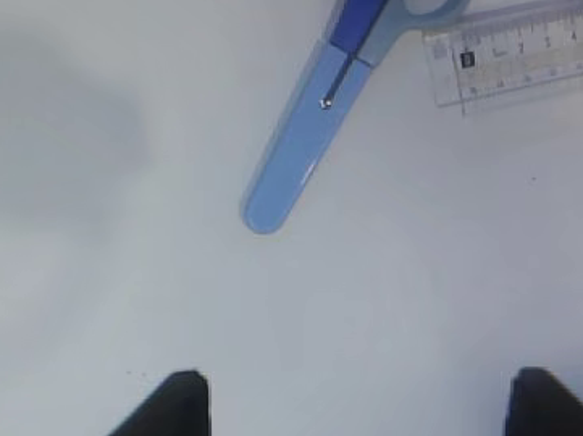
For this image, is the point at (92, 328) less than 12cm away from the camera?
(1) No
(2) Yes
1
Calculate the distance from the point at (55, 381) to the point at (218, 79).
(1) 11.6cm
(2) 5.6cm
(3) 2.7cm
1
dist the point at (175, 197) to the point at (92, 328)?
(1) 5.3cm
(2) 2.0cm
(3) 3.3cm
1
Let me know the depth of the point at (377, 8).
(1) 26.8cm
(2) 13.0cm
(3) 6.3cm
(4) 55.1cm
1
Is the point at (107, 96) nearer than 70cm to the camera or not?
(1) No
(2) Yes
2
How far into the scene is the point at (55, 381), counting from the camera?
(1) 52.2cm
(2) 98.1cm
(3) 27.7cm
3
How far would I have to move to get from the point at (377, 8) to the point at (107, 96) in a straight line?
(1) 15.8cm
(2) 9.4cm
(3) 26.4cm
(4) 5.7cm
2
Estimate the camera's range to the point at (218, 79).
(1) 56.0cm
(2) 27.1cm
(3) 38.9cm
(4) 18.9cm
2
